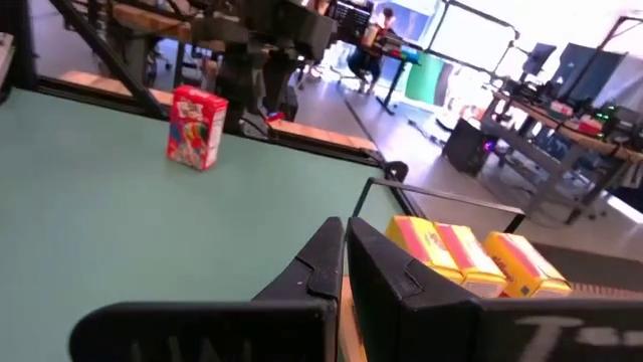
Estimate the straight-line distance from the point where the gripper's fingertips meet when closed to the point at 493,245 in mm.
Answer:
283

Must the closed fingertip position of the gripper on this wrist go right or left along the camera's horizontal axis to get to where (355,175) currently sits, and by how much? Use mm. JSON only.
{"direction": "right", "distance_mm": 70}

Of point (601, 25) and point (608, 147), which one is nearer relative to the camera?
point (608, 147)

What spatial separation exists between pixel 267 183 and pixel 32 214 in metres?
0.325

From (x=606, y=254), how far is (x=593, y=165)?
0.857m

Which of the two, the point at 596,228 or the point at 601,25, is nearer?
the point at 596,228

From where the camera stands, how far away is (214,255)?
1.366ft

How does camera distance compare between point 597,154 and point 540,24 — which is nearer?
point 597,154

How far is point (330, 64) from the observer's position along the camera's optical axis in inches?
179.84

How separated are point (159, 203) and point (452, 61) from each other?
472.2cm

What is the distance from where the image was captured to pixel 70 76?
0.701 m

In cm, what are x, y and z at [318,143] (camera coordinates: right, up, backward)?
(0.0, 8.9, -80.2)

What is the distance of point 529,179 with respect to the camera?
348.8cm

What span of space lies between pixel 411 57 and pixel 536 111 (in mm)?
1706

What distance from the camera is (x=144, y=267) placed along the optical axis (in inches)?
14.51

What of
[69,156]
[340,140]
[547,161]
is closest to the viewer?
[69,156]

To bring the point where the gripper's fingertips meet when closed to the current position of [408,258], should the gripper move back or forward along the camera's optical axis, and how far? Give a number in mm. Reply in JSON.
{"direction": "back", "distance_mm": 34}

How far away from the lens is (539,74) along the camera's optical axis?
3.529 m

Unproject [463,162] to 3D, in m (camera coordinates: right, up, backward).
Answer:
(1.502, 0.182, -3.408)

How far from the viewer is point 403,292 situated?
0.061m

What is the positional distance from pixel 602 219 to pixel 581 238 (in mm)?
939

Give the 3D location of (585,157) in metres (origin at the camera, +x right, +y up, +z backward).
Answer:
(2.589, 0.218, -3.166)

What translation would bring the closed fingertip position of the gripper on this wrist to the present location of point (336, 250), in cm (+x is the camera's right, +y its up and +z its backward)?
(-0.6, 0.1, 2.9)

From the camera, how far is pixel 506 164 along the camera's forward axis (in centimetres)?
381.2

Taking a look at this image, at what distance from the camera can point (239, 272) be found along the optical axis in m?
0.407

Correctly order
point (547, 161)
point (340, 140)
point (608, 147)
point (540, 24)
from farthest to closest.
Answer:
point (540, 24), point (547, 161), point (608, 147), point (340, 140)

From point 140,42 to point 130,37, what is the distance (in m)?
0.069
